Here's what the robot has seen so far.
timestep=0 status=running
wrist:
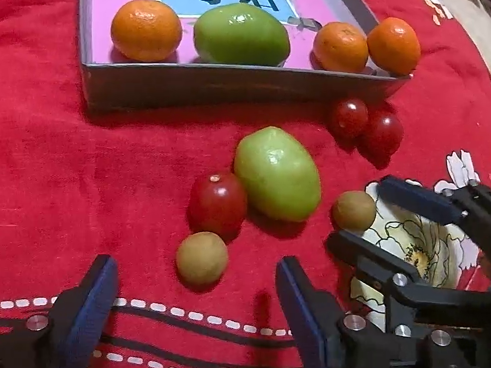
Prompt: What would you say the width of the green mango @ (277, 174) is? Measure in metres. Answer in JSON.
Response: {"estimate_m": 0.038}

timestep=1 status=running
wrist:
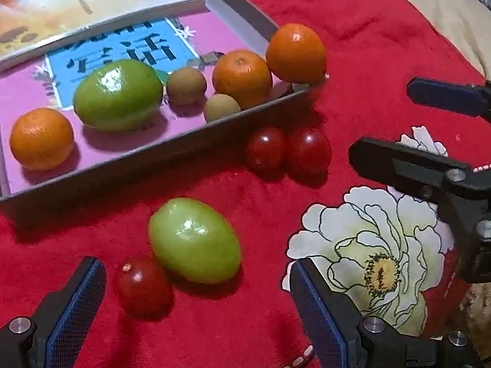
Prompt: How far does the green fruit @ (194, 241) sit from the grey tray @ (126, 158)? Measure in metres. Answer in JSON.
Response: {"estimate_m": 0.053}

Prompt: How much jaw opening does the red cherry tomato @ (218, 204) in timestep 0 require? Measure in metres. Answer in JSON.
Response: {"estimate_m": 0.028}

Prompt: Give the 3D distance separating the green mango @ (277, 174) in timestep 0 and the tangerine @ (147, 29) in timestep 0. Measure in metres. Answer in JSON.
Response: {"estimate_m": 0.098}

